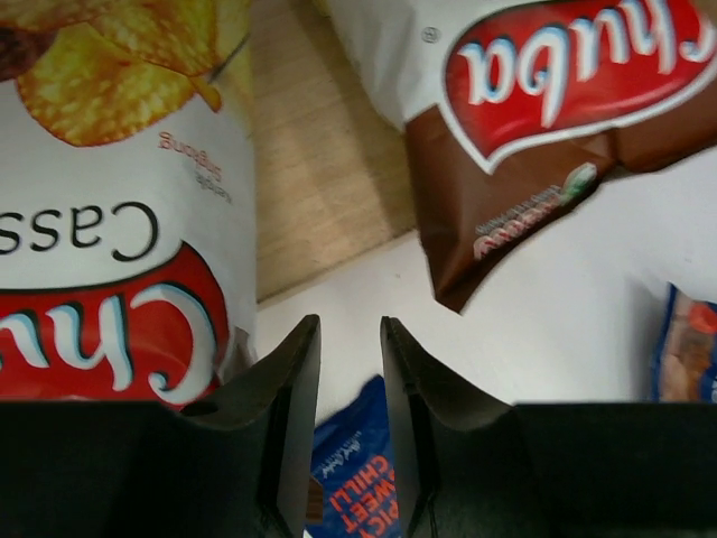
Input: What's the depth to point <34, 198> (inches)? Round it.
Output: About 5 in
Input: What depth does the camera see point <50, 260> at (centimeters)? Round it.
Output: About 12 cm
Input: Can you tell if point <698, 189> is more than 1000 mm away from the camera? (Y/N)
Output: N
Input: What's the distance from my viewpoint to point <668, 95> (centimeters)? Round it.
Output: About 17 cm
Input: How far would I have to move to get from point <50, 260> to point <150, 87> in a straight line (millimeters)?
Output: About 62 mm
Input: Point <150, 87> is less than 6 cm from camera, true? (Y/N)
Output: N
